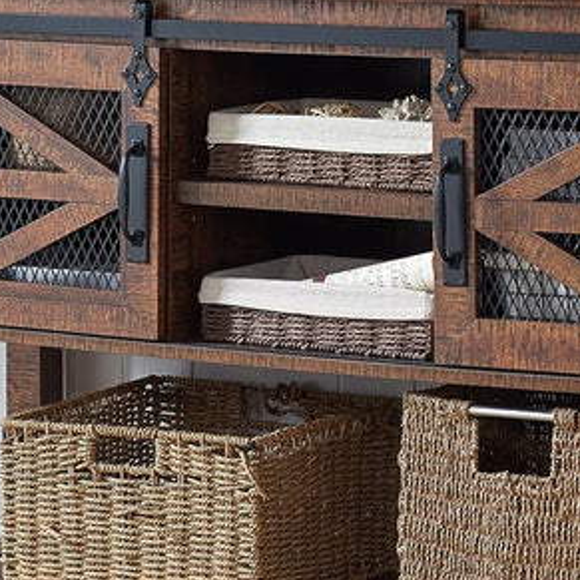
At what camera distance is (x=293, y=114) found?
530cm

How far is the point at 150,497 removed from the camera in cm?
544

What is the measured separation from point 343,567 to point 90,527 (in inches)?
14.0

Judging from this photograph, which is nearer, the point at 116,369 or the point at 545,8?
the point at 545,8

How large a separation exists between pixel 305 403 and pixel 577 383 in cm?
102

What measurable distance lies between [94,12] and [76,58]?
0.20 feet

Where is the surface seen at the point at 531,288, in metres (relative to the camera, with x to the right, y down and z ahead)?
(0.28, 0.00, 4.97)

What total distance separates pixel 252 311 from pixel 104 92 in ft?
1.11

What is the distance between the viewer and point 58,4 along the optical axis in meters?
5.40

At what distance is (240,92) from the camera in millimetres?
5552

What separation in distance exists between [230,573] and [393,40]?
74cm

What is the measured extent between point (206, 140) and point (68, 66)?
7.7 inches

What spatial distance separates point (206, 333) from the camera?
17.6 feet

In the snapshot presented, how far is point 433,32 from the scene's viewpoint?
5003 millimetres

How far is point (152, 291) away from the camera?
17.4 feet

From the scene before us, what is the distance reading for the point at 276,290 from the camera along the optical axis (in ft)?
17.2

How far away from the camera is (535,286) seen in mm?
4964

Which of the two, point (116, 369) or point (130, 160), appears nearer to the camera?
point (130, 160)

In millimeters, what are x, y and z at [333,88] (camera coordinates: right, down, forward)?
(58, -269, 5798)

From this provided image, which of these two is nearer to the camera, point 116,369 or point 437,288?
point 437,288

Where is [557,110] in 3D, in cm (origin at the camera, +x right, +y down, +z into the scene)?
(30, -20, 489)
